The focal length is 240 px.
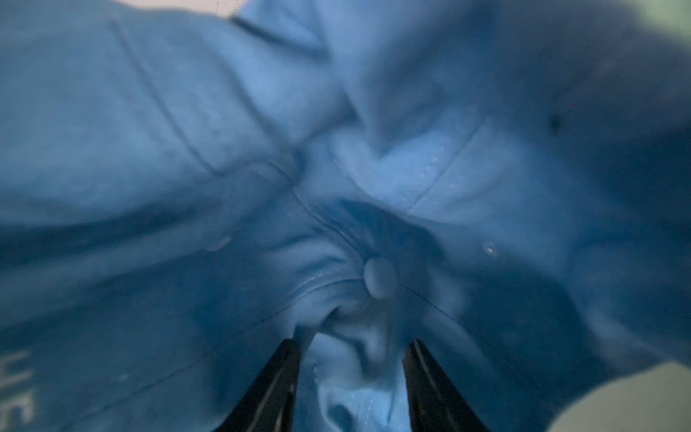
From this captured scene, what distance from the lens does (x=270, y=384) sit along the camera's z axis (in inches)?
2.77

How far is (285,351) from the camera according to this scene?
0.278 feet

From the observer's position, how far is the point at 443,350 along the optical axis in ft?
0.365

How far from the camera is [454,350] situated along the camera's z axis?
0.111m

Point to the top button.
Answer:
(379, 279)

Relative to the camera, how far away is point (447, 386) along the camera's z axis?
7.0 centimetres

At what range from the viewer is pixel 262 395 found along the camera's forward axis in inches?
2.63
